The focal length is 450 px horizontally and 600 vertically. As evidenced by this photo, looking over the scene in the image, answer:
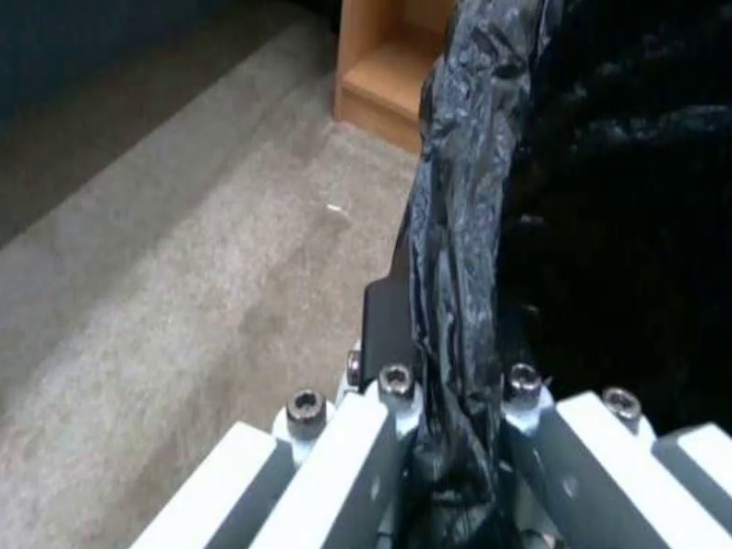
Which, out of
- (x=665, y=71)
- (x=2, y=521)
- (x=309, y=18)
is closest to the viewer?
(x=665, y=71)

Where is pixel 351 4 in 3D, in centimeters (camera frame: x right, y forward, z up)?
(-2.3, 74.6, 33.7)

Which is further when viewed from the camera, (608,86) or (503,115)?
(608,86)

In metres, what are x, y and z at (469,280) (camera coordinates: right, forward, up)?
(0.022, 0.094, -0.001)

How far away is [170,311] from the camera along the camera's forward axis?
55.5 cm

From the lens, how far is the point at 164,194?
0.670 m

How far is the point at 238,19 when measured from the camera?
1.019m

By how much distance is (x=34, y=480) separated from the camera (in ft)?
1.385

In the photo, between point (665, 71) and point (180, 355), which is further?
point (180, 355)

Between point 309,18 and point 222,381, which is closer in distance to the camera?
point 222,381

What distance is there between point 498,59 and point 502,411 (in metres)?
0.063

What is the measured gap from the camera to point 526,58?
10.7cm

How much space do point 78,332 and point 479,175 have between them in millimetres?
547

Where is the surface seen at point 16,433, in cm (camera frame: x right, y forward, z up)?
(-33.5, 44.5, -11.4)

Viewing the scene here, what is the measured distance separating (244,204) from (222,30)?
448 mm

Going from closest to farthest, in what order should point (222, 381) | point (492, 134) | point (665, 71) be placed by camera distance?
point (492, 134) → point (665, 71) → point (222, 381)

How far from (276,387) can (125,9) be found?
13.57 inches

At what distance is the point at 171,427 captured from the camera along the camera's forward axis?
0.474 metres

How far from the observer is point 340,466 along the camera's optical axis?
7.5 centimetres

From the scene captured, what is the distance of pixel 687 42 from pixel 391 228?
0.549 m

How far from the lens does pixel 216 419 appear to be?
487 mm

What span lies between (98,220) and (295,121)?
351 mm

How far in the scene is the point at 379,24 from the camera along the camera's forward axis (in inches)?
34.95
